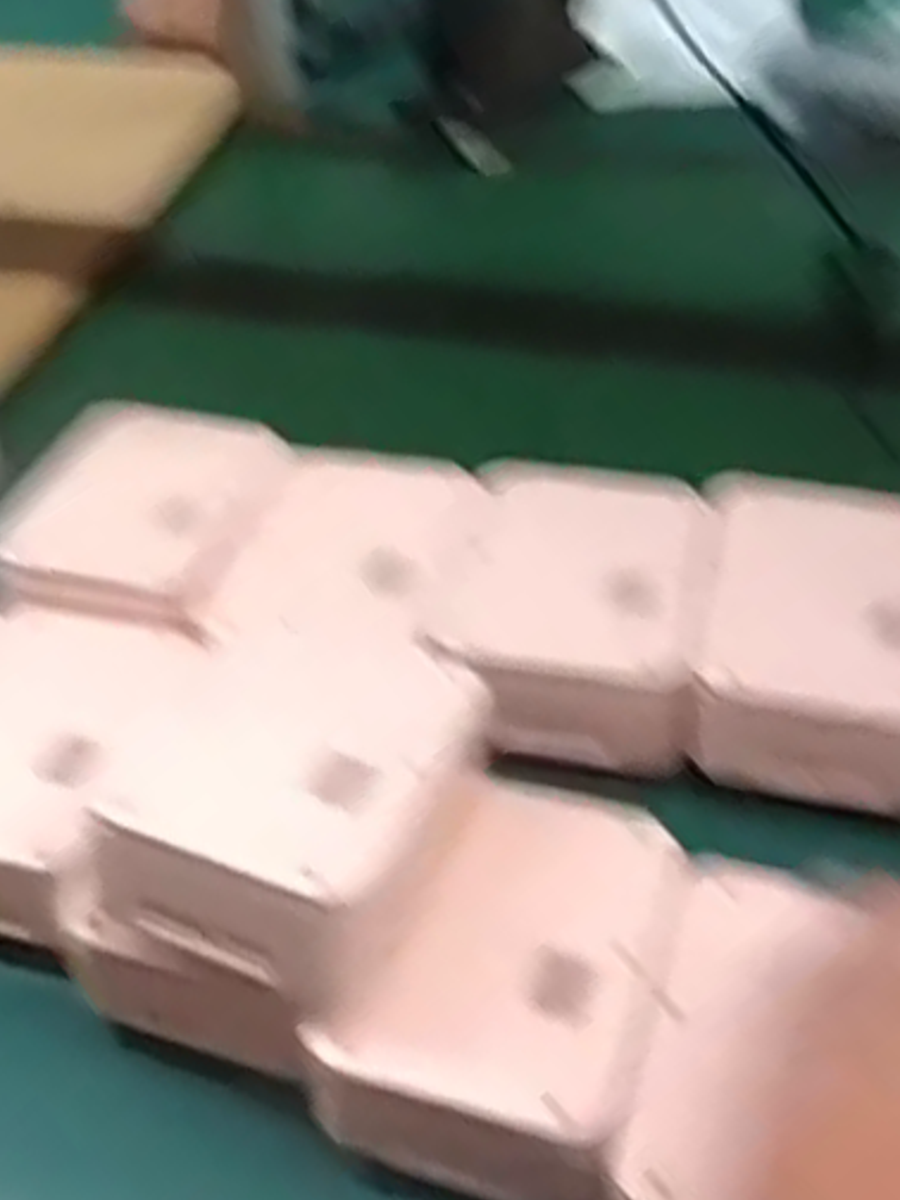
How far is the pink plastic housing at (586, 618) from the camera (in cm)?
64.3
